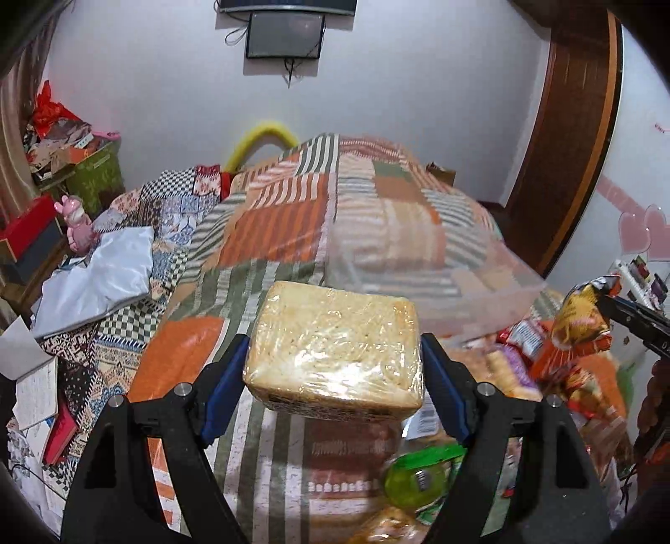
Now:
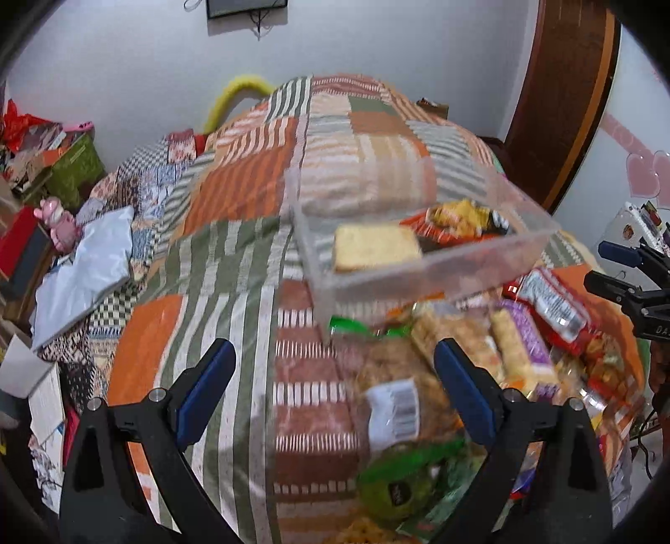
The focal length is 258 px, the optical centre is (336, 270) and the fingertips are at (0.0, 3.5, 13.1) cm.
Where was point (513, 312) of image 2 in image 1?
[505, 352]
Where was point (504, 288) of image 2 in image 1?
[498, 335]
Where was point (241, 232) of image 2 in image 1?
[278, 272]
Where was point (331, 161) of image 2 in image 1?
[360, 220]
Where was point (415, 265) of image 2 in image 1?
[429, 312]
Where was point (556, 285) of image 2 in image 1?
[541, 332]
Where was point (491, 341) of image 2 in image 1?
[489, 372]
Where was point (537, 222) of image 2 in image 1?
[528, 282]
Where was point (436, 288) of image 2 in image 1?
[445, 331]
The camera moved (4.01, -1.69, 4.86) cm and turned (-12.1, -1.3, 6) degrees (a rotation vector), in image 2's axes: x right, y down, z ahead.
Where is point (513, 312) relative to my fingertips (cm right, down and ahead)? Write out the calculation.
Same point in image 1: (505, 352)
Lens distortion: too large to triangulate
Depth by eye ≈ 17.1 cm
Right of the camera ≈ 14.3 cm
Down from the camera ≈ 3.4 cm
From the fingertips = (right, down, depth) - fingertips = (14.3, 3.4, 17.1) - (0.0, 3.5, 13.1) = (14.3, -0.1, 4.0) cm
Between the fingers? no
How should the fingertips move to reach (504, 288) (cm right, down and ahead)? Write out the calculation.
Same point in image 1: (498, 335)
Lens distortion: too large to triangulate
Depth by eye ≈ 22.4 cm
Right of the camera ≈ 17.4 cm
Down from the camera ≈ 1.9 cm
From the fingertips = (right, down, depth) - fingertips = (17.4, 1.9, 22.4) - (0.0, 3.5, 13.1) = (17.4, -1.6, 9.3) cm
Between the fingers? no
